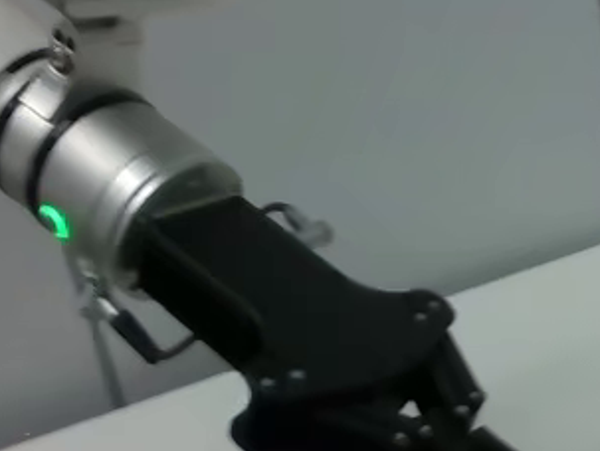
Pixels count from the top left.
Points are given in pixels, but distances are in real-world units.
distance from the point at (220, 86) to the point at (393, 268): 0.175 m.
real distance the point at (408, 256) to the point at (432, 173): 0.061 m.
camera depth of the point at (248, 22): 0.778 m.
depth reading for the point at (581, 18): 0.841 m.
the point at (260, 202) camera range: 0.803 m.
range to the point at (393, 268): 0.837 m.
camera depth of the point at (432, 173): 0.833 m.
